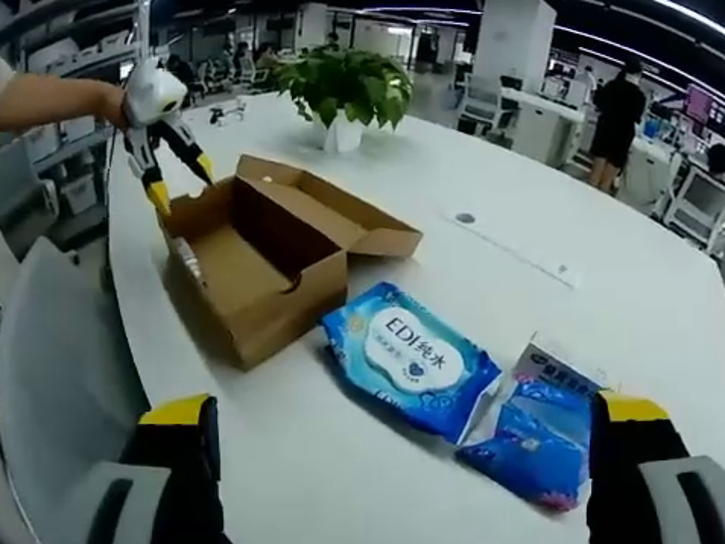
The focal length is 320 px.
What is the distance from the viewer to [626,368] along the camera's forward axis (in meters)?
0.32

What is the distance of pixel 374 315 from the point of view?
1.142 feet

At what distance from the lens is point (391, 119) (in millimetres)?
750

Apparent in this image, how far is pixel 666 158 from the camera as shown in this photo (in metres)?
1.75

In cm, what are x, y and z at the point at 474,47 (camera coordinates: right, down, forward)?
(190.2, -405.5, 447.1)

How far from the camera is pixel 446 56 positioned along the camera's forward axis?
4882 mm

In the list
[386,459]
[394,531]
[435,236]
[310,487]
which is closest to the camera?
[394,531]

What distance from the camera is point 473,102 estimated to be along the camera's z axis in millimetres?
2954

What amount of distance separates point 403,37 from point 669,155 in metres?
5.19

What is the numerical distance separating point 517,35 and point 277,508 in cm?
597.2

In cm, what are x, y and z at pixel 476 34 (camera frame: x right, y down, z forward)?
(193.1, -434.4, 436.6)

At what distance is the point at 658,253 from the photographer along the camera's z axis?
0.54 metres

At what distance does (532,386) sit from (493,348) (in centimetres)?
10.1

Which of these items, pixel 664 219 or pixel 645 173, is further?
pixel 645 173

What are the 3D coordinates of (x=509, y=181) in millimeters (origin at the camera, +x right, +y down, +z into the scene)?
(388, -242, 763)

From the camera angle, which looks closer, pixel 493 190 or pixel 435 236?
pixel 435 236

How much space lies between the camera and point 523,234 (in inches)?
22.07

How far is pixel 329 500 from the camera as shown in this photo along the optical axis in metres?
0.23

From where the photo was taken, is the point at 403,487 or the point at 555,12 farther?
the point at 555,12

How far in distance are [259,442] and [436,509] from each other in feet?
0.57

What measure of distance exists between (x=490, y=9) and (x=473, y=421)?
20.172ft

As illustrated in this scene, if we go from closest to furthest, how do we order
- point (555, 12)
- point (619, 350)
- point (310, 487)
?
point (310, 487) → point (619, 350) → point (555, 12)

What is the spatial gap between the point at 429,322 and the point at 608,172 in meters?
2.72
